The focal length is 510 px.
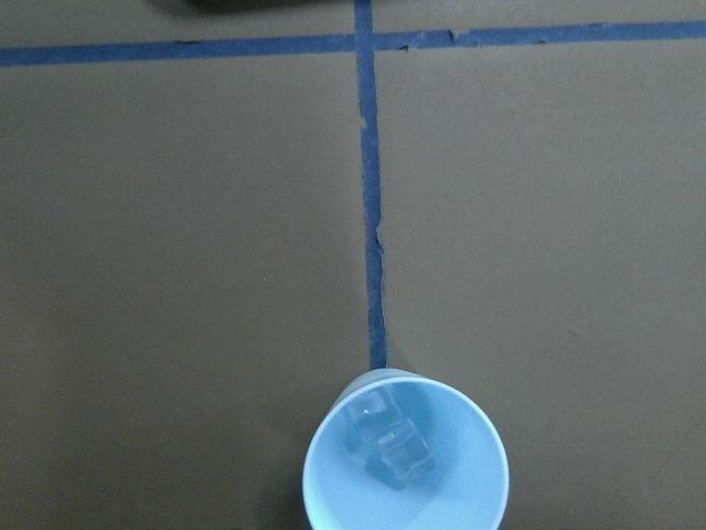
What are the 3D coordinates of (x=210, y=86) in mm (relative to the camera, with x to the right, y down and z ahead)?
(-78, -96, 276)

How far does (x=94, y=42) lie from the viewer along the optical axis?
275 millimetres

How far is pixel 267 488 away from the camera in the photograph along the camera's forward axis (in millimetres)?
270

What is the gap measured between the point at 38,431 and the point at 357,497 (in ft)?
0.57

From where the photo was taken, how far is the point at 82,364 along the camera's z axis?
270 mm

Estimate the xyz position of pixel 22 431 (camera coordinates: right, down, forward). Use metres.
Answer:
(-0.175, 0.089, 0.268)

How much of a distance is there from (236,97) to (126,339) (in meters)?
0.14

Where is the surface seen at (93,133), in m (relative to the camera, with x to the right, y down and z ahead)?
(-0.140, -0.070, 0.274)

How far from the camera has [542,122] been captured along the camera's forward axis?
28.0 cm

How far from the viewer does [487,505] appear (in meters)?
0.21

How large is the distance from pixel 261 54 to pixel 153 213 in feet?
0.34

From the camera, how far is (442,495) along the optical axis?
23.5cm

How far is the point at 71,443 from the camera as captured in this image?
0.881ft

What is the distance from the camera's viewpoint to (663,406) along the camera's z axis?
0.28m

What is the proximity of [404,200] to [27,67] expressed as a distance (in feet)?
0.71

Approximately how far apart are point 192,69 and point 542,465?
11.23 inches

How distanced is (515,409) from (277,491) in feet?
0.44

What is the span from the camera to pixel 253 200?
10.82 inches
